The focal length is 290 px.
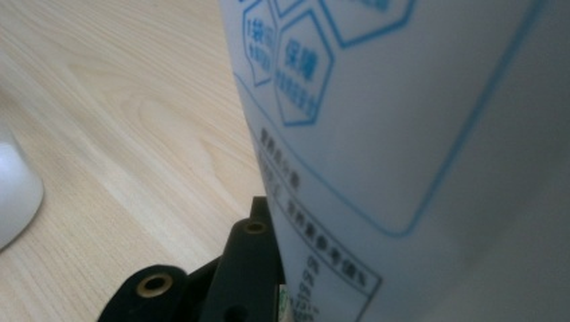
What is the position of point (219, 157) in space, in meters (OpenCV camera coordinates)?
(-0.046, -0.002, 0.209)

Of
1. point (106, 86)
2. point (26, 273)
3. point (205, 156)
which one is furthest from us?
point (106, 86)

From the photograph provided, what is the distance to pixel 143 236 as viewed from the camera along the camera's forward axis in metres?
0.157

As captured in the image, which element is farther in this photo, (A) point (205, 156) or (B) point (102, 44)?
(B) point (102, 44)

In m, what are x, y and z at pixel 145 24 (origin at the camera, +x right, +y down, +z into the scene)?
(-0.167, -0.164, 0.350)

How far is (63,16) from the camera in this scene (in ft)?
1.088

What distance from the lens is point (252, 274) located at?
66mm

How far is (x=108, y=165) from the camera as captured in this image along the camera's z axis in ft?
0.616

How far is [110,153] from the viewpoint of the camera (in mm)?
196

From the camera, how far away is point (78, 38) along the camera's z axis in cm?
30.4

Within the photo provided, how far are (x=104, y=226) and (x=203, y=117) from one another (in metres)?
0.113

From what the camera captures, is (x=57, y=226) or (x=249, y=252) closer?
(x=249, y=252)

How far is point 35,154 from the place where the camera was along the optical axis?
186 millimetres

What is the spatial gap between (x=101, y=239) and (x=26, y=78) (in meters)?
0.188

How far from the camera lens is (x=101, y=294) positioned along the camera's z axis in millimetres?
134

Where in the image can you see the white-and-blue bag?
[432,134]

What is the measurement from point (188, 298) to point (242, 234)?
0.021 m

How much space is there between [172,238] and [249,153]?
83 mm
